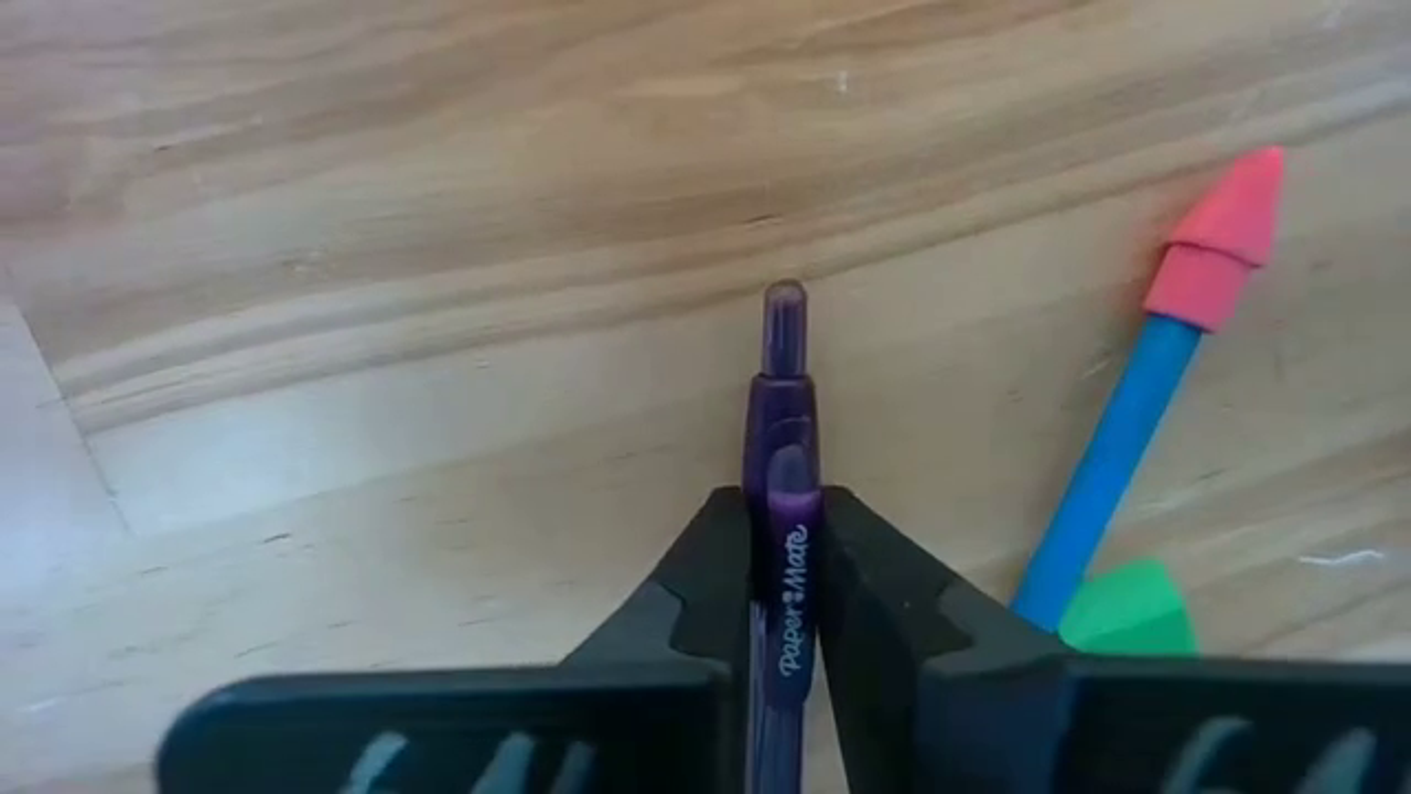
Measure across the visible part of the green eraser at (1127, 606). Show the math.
Physical span ~ 1.9 cm
Edge pixels: (1071, 605), (1185, 608)
Span in pixels = sqrt((1185 - 1071)**2 + (608 - 605)**2) = 114 px
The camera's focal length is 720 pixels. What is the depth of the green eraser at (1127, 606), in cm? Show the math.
Distance = focal length * physical span / span in pixels = 720 * 1.9 / 114 = 12.0 cm
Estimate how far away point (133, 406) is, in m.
0.105
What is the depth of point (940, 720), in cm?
6.1
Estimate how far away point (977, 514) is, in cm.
11.1
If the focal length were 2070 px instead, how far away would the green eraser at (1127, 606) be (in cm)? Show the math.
Distance = focal length * physical span / span in pixels = 2070 * 1.9 / 114 = 34.5 cm
